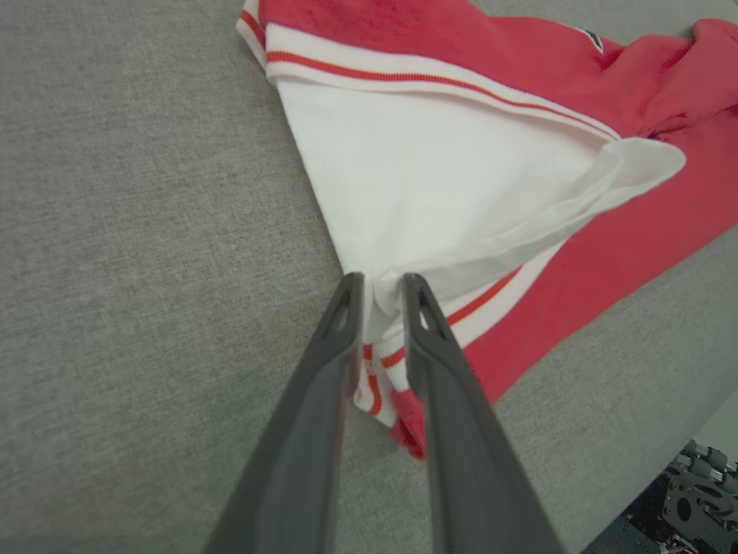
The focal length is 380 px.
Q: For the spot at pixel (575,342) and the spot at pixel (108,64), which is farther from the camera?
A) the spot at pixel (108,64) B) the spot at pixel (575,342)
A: B)
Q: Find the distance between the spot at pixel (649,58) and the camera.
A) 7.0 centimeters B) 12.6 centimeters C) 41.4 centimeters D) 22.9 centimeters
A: D)
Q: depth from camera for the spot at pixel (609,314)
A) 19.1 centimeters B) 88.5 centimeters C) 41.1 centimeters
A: A)
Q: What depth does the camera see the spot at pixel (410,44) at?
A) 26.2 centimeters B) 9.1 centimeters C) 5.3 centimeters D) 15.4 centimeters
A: D)
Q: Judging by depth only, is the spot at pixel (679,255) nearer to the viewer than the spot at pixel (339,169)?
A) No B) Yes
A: A)
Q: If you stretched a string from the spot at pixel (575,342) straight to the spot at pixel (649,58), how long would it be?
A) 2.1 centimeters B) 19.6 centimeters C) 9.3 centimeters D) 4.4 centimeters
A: B)
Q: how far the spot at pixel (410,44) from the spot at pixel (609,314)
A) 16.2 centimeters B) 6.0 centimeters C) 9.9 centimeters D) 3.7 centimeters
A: A)
